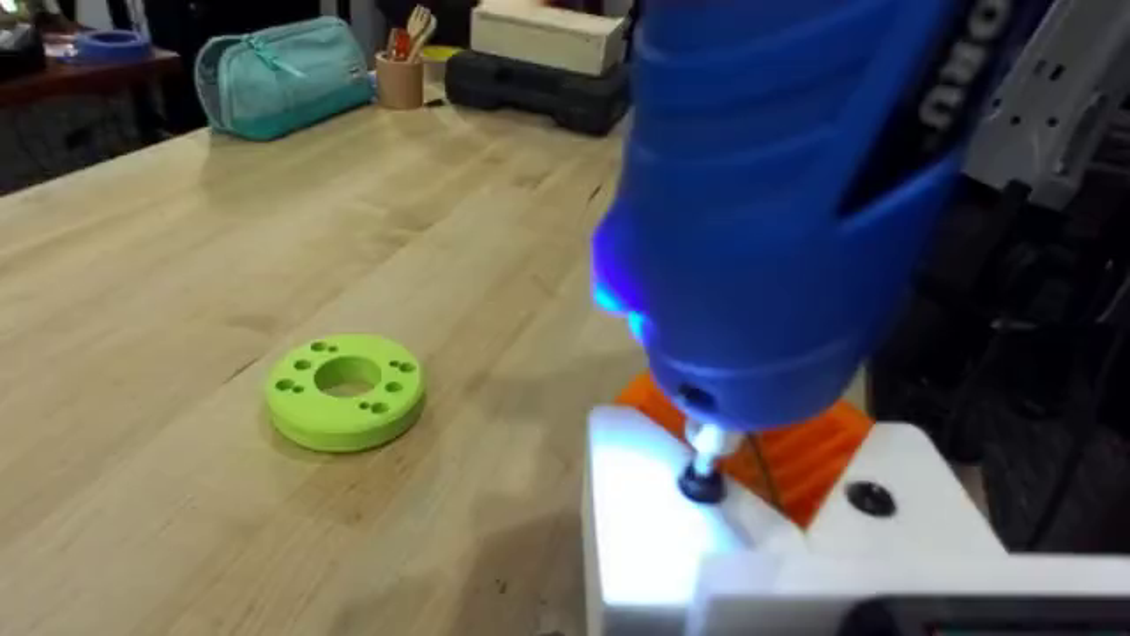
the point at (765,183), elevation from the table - 256 mm
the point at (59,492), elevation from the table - 0 mm
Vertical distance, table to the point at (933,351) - 36 mm
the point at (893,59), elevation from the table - 270 mm
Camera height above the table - 282 mm
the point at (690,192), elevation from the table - 252 mm
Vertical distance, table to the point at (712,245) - 247 mm
